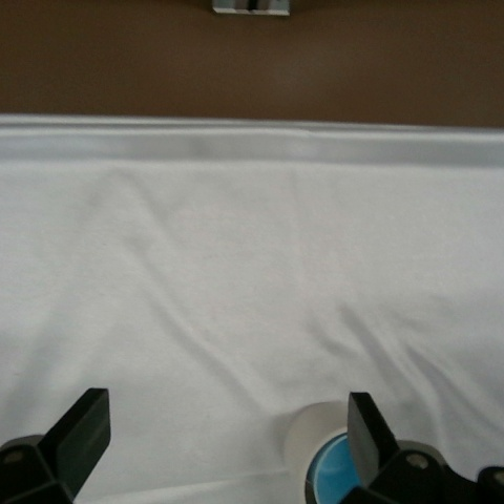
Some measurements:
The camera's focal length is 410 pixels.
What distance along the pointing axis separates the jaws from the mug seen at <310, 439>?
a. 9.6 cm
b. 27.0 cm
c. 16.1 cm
c
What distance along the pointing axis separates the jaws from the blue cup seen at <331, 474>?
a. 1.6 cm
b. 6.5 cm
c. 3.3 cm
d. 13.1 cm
d
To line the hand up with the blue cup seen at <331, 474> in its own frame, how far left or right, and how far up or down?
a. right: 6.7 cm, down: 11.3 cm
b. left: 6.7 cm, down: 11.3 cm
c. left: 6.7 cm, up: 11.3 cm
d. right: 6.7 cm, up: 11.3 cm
a
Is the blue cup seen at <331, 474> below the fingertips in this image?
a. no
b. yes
b
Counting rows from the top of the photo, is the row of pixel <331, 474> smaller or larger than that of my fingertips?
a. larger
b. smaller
a
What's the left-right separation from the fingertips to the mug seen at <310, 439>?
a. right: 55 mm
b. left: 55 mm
a
